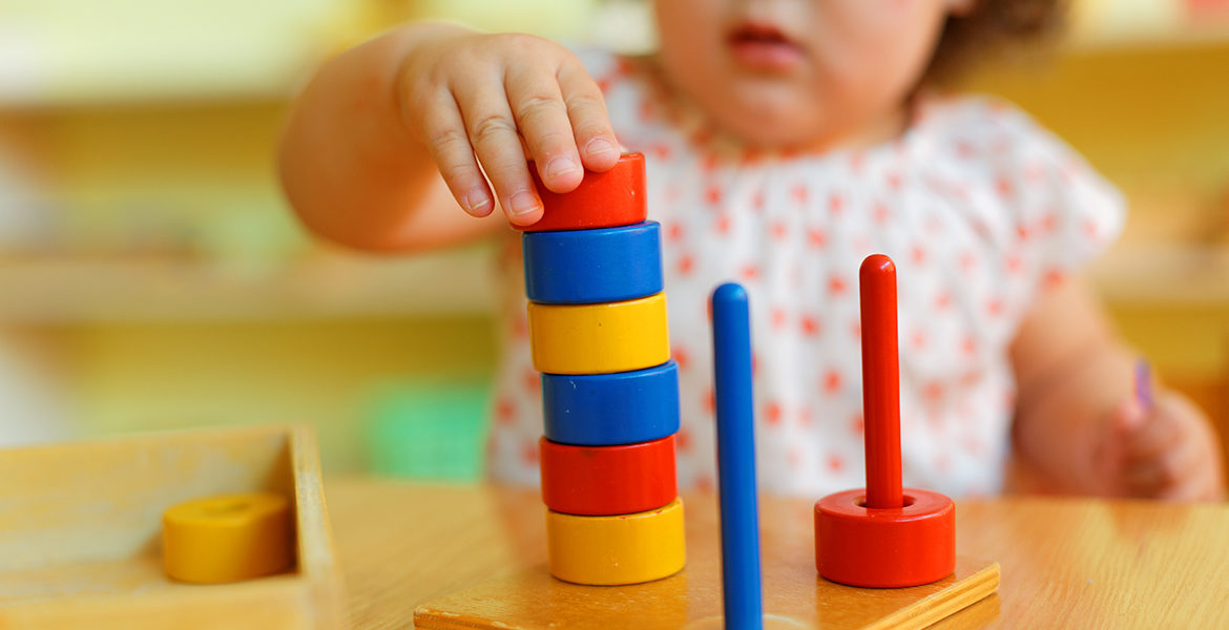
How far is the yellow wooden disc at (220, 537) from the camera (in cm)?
51.4
